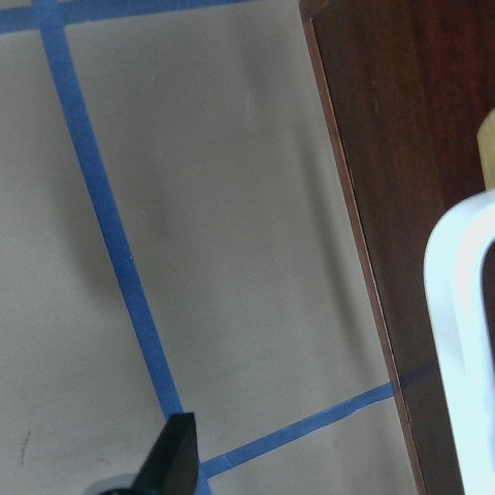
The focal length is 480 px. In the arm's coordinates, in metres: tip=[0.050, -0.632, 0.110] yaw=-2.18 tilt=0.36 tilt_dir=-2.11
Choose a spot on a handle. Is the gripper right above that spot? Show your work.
Handle: pixel (465, 339)
Spot straight below the gripper: (253, 337)
Gap right in the image ≈ 0.019 m
Gap up in the image ≈ 0.035 m
Image right, in the arm's axes = (cos(yaw), sin(yaw)) = (cos(-2.18), sin(-2.18)) = (-0.572, -0.820)
Image up, in the arm's axes = (-sin(yaw), cos(yaw)) = (0.820, -0.572)
Move = gap right · image right + gap up · image up = 0.019 · (-0.572, -0.820) + 0.035 · (0.820, -0.572) = (0.018, -0.036) m
Goal = tip + move = (0.050, -0.632) + (0.018, -0.036) = (0.068, -0.668) m
Distance to move = √(0.018² + (-0.036)²) = 0.040 m
Lined up (within 0.02 m)? 0.040 ≥ 0.02, so no
